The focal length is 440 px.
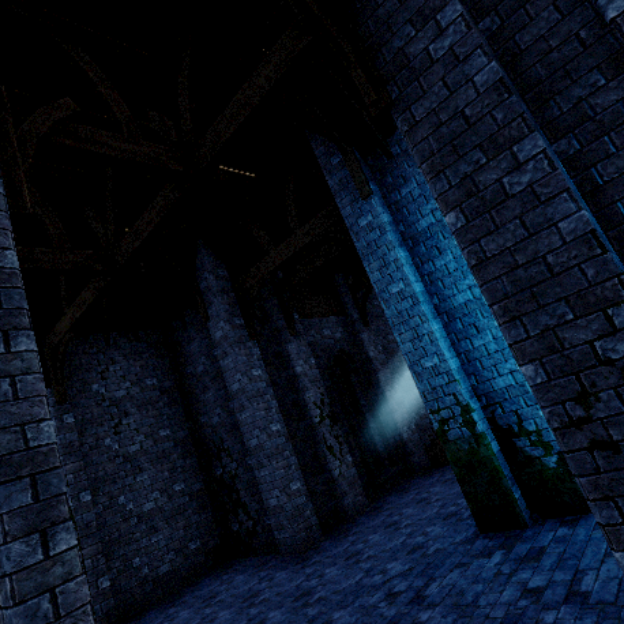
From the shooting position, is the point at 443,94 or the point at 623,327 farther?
the point at 443,94

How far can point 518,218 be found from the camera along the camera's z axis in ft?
12.6

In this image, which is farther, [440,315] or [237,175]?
[237,175]

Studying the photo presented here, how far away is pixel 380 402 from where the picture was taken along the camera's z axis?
599 inches

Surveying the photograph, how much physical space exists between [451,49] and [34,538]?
5.40 metres

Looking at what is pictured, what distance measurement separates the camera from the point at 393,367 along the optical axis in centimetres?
1677

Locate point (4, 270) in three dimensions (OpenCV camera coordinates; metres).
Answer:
(-2.75, -0.37, 3.79)

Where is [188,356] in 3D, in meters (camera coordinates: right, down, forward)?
(-3.78, 1.36, 13.17)

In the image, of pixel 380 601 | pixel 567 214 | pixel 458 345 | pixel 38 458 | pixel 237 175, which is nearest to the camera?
pixel 38 458

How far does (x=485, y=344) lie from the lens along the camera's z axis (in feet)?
24.6

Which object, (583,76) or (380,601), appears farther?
(380,601)

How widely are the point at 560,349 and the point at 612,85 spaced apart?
7.48 feet

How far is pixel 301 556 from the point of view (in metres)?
9.95

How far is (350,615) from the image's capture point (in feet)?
20.2

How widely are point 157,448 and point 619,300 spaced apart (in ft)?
38.2

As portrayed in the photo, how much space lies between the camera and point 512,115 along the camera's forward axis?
12.5ft

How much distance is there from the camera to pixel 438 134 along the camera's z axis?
13.9 ft

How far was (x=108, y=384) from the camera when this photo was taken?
11889 mm

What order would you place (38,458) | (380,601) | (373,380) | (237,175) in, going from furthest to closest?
(373,380) → (237,175) → (380,601) → (38,458)

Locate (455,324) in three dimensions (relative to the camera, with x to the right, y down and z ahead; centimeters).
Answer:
(253, 24, 782)

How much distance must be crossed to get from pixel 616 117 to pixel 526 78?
35.0 inches

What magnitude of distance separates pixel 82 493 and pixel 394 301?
8646 millimetres

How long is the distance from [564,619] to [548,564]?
1308mm
